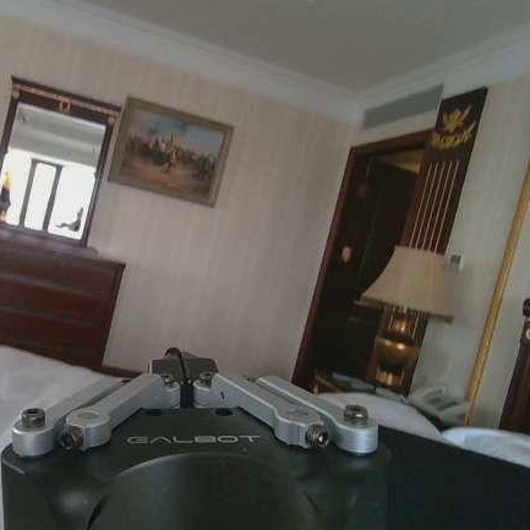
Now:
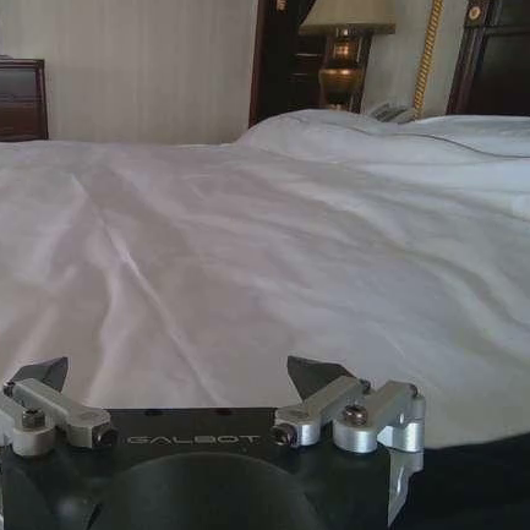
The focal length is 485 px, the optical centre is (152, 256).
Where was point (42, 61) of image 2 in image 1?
[123, 265]
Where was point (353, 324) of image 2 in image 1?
out of view
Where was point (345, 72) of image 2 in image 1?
[401, 347]
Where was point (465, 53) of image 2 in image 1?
[521, 367]
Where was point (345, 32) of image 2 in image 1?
[404, 311]
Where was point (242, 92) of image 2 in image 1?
[297, 323]
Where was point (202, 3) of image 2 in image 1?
[274, 240]
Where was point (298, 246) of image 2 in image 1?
out of view
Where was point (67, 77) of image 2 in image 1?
[140, 276]
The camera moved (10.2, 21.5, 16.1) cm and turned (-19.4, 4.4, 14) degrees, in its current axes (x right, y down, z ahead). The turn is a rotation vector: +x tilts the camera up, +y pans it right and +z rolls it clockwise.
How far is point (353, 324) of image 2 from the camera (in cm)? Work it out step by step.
Match in image 1: out of view, so can't triangulate
Estimated depth ≈ 42.1 cm
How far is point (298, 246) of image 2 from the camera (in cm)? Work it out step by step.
Match in image 1: out of view, so can't triangulate
Estimated depth ≈ 58.7 cm
